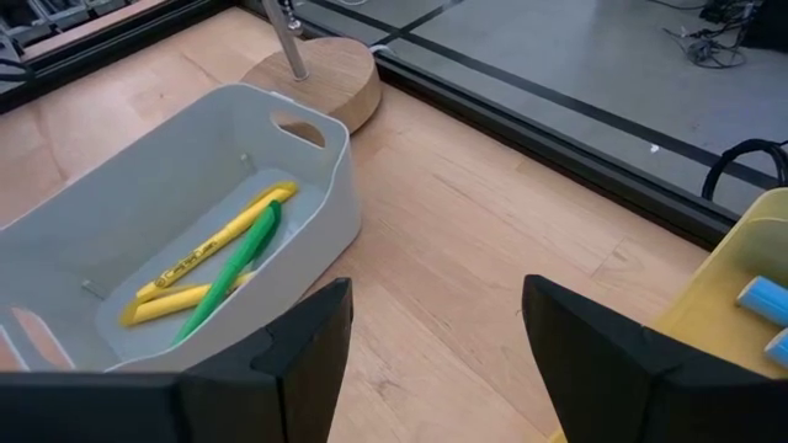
The gripper needs to line up with the grey bin seen at 148,222; what side-to-side move does that take? Tell me briefly.
Answer:
19.4 centimetres to the left, more or less.
How far is the grey bin seen at 148,222 beyond where the jaws currently end, along the gripper axis? Tell me briefly.
Answer:
The grey bin seen at 148,222 is 17.8 centimetres ahead.
